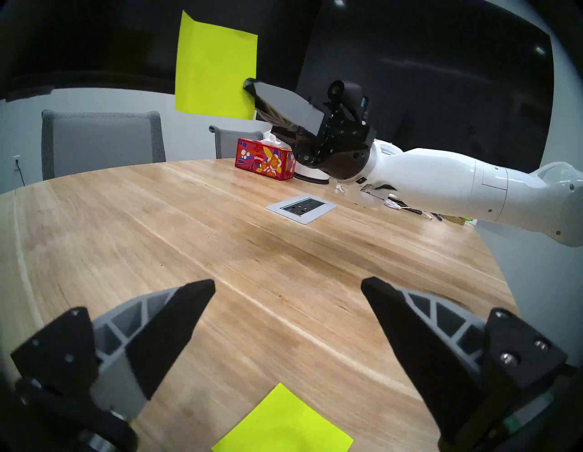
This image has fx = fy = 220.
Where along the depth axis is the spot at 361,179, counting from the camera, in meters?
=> 0.301
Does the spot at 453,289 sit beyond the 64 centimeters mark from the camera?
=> no
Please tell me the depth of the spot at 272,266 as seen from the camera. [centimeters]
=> 34.2
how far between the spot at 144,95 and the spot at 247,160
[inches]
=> 77.3
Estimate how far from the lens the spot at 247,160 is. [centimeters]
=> 89.3
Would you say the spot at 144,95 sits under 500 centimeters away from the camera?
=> yes
